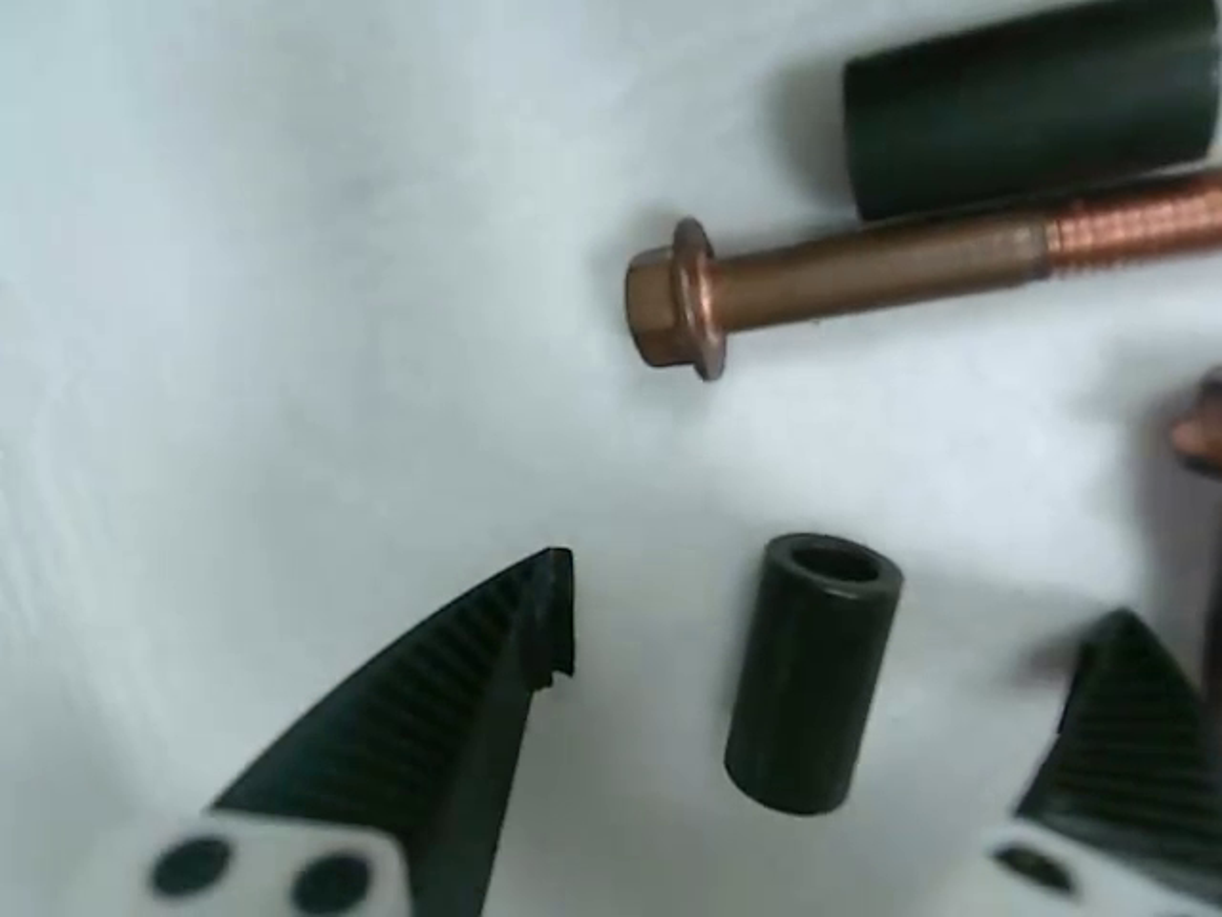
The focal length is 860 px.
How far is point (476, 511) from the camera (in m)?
0.134
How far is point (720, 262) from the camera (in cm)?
10.5
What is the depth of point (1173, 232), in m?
0.088
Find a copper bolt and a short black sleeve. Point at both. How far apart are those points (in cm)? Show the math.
Copper bolt: pixel (860, 276), depth ≈ 9.8 cm
Short black sleeve: pixel (812, 667), depth ≈ 11.1 cm
Gap across the image ≈ 4.8 cm
Depth gap = 11.1 − 9.8 = 1.3 cm
Total distance = √(gap across the image² + depth gap²) = √(4.8² + 1.3²) = 5.0 cm
